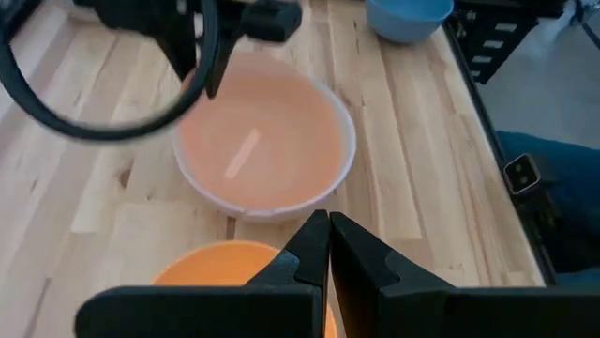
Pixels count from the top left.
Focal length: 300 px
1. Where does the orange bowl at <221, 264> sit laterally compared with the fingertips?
Left by 87 millimetres
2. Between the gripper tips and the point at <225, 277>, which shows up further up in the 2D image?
The gripper tips
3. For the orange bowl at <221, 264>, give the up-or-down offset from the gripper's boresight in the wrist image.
Down by 124 millimetres
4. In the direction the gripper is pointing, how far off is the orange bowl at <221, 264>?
143 millimetres
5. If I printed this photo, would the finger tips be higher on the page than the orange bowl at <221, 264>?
Yes
